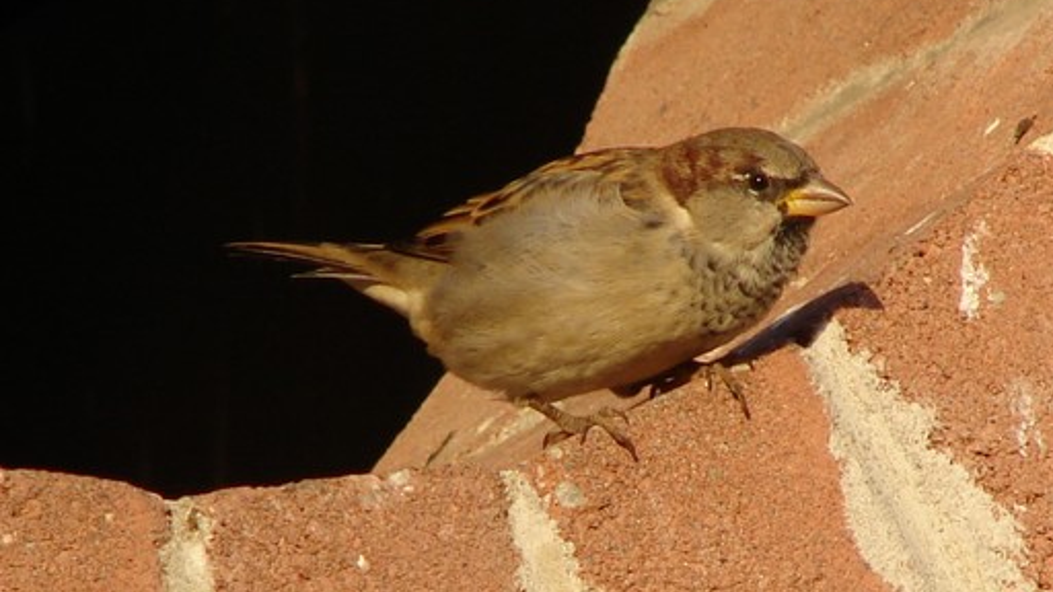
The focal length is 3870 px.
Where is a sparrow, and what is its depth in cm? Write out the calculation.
Location: (593, 264)
Edge pixels: (241, 251), (846, 202)
Span in pixels = sqrt((846 - 241)^2 + (251 - 202)^2) = 607 px
True span ≈ 14.5 cm
Depth = focal length * true span / span in pixels = 3870 * 14.5 / 607 = 92.4 cm
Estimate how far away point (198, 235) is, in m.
1.320
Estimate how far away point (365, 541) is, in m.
0.635
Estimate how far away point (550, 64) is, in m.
1.292
